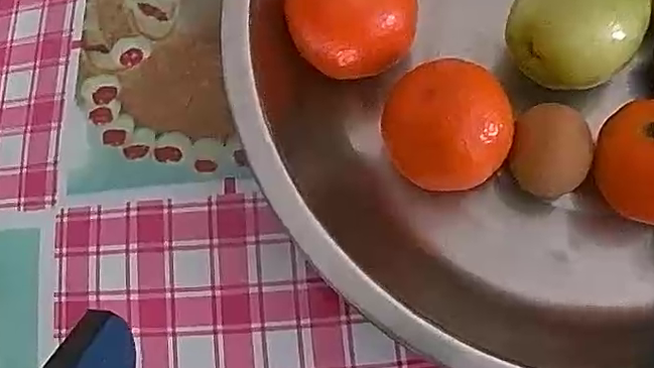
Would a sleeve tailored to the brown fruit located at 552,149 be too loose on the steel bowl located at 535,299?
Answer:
no
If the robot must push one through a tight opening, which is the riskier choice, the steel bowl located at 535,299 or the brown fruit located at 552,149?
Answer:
the steel bowl
